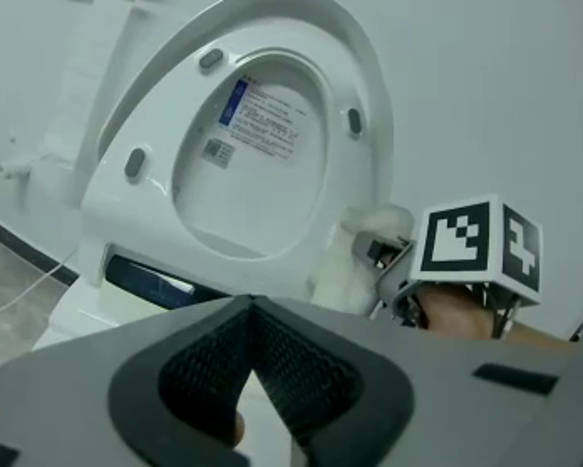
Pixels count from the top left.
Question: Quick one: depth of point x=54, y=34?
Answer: 33.7 centimetres.

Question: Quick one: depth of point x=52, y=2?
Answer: 29.2 centimetres.

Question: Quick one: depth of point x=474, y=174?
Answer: 64.2 centimetres.

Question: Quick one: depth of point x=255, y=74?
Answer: 33.7 centimetres.

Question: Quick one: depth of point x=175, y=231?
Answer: 30.1 centimetres.

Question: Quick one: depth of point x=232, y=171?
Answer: 37.3 centimetres.

